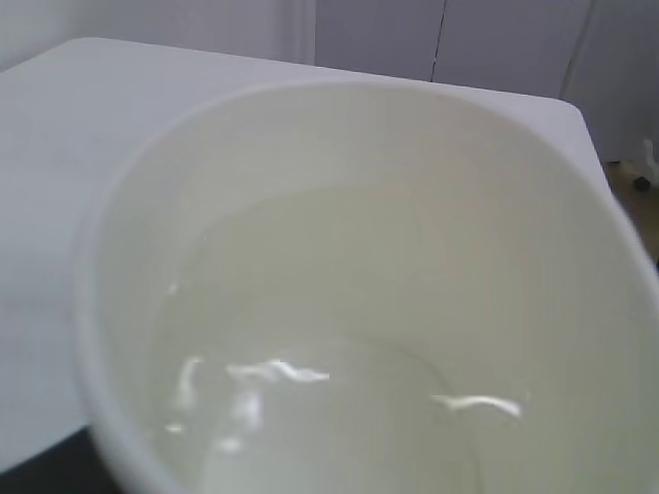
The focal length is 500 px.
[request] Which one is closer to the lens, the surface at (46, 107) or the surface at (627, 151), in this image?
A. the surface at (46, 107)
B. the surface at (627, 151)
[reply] A. the surface at (46, 107)
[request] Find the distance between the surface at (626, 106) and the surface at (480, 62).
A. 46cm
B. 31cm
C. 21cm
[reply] A. 46cm
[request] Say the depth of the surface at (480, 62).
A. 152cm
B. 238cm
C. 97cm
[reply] A. 152cm
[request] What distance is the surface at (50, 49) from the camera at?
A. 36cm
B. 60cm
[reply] B. 60cm
